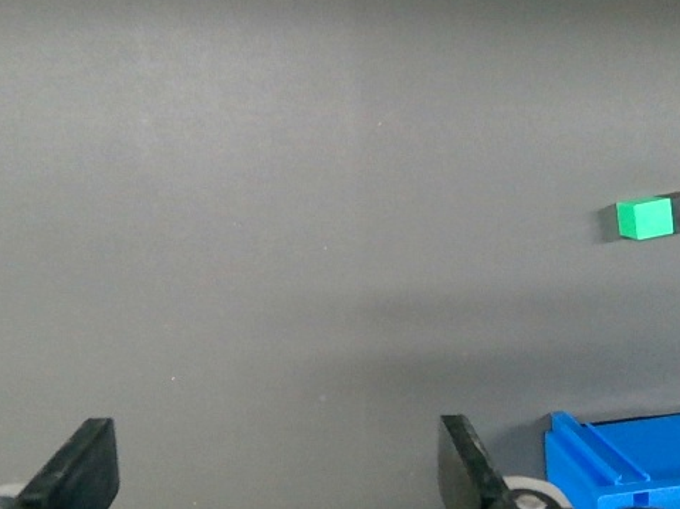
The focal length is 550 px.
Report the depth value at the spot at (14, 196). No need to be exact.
0.54 metres
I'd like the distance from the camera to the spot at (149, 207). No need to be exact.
0.55 metres
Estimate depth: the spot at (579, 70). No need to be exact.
0.55 metres
